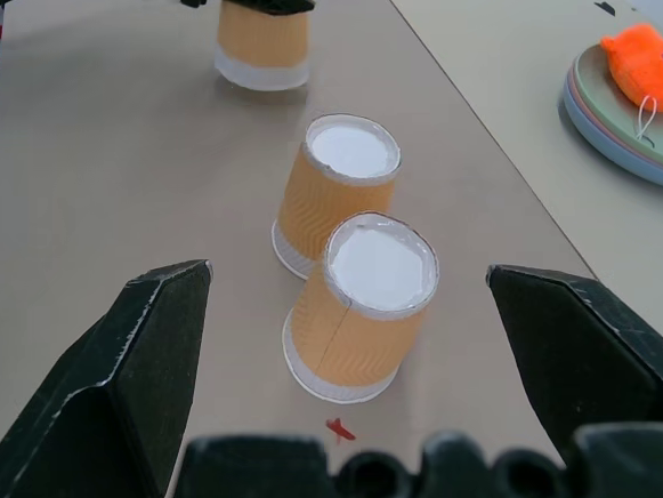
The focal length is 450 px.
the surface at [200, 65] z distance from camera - 391 millimeters
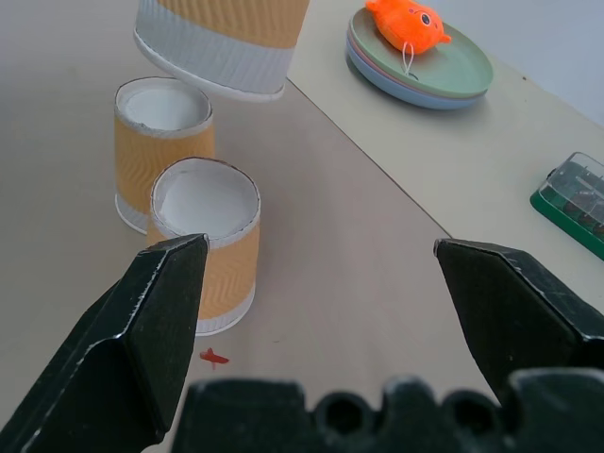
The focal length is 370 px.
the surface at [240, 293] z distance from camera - 216 millimeters
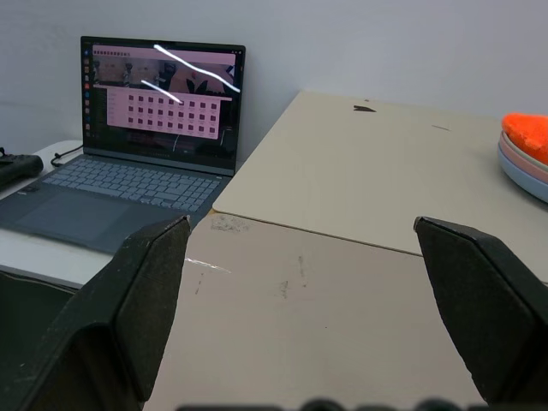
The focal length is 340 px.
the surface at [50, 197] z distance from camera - 528 millimeters
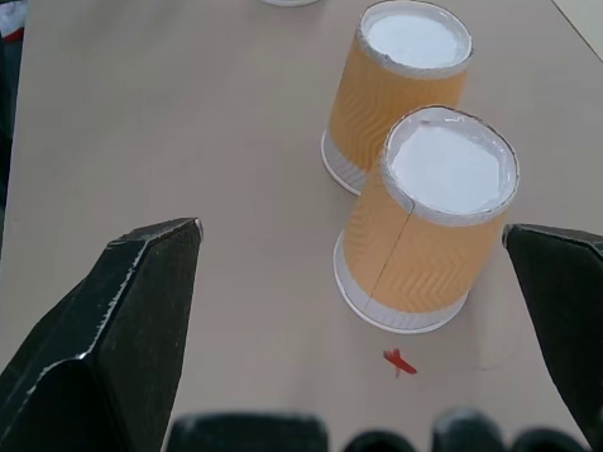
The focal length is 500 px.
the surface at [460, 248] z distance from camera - 196 millimeters
